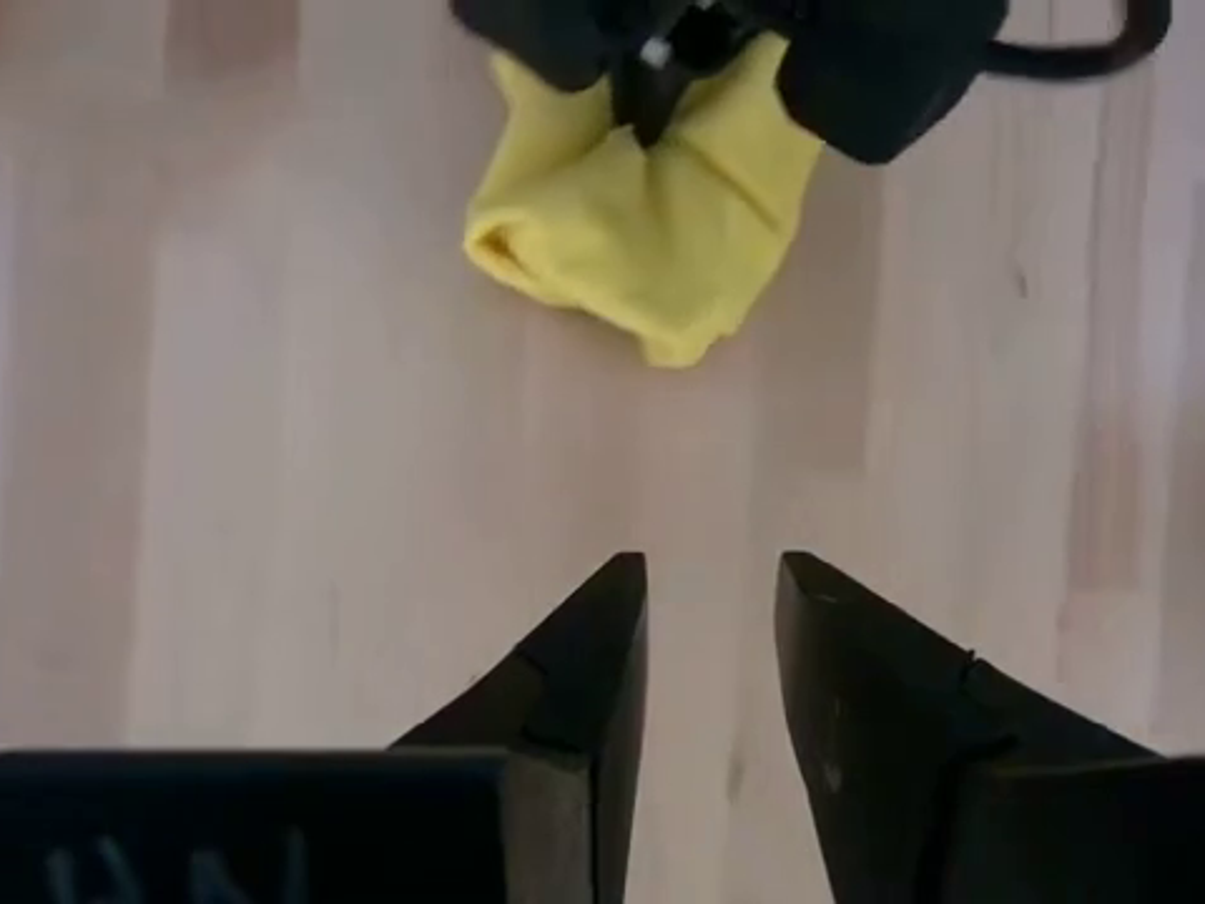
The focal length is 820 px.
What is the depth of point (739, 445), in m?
0.33
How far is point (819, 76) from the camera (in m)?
0.21
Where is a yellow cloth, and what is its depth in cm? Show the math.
Location: (633, 234)
Opposite edges: (491, 165), (799, 214)
Apparent span = sqrt((799 - 491)**2 + (214 - 165)**2) = 312 px
Real span ~ 11.8 cm
Depth = focal length * real span / apparent span = 820 * 11.8 / 312 = 31.0 cm
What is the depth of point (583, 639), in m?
0.08
